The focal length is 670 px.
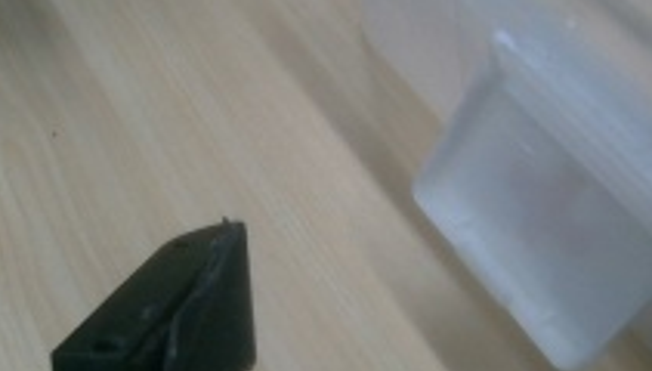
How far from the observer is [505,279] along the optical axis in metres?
0.165

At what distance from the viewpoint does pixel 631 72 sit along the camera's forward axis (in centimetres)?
25.2

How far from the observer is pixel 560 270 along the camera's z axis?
0.155 m

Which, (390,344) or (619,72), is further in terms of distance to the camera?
(619,72)

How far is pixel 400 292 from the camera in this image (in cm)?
23.1

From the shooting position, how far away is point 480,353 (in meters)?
0.215

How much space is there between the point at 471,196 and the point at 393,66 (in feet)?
0.362

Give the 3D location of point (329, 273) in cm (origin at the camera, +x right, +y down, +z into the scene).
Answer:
(0.2, 3.1, 24.0)

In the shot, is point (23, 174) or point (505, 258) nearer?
point (505, 258)

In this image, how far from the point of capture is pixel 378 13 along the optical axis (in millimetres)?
254

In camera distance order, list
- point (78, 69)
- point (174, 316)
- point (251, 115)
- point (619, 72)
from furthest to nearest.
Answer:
point (78, 69)
point (251, 115)
point (619, 72)
point (174, 316)

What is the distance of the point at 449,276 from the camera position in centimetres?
23.0

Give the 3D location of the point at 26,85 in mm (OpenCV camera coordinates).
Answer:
(-127, -43, 314)

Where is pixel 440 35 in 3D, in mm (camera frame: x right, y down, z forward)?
(35, -46, 204)

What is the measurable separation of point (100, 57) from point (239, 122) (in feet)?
0.254

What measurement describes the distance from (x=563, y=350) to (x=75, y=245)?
0.622ft

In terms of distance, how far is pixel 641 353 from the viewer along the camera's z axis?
20.3 cm

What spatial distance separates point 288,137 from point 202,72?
0.174 feet

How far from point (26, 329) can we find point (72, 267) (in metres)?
0.026

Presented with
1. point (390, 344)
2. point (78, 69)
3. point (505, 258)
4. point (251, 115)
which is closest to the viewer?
point (505, 258)

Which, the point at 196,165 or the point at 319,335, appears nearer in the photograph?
the point at 319,335

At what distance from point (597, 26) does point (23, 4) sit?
0.857 ft

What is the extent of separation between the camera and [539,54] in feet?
0.480
